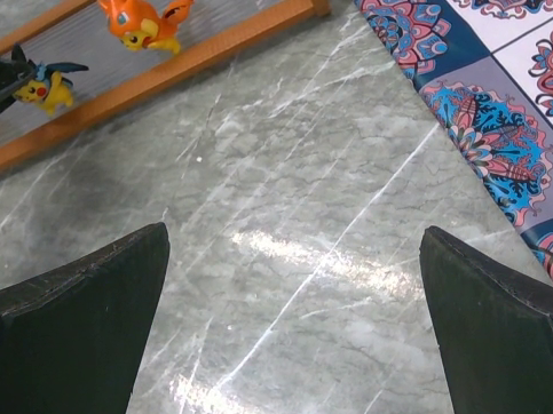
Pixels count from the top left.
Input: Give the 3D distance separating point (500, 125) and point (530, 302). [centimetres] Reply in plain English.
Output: Straight line: 21.4 cm.
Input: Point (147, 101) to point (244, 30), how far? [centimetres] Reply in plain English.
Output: It comes to 11.7 cm.
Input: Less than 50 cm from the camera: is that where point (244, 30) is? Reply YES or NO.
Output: YES
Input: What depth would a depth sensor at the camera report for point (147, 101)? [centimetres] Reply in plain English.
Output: The camera is 41.6 cm from point (147, 101).
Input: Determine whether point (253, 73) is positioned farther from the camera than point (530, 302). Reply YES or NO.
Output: YES
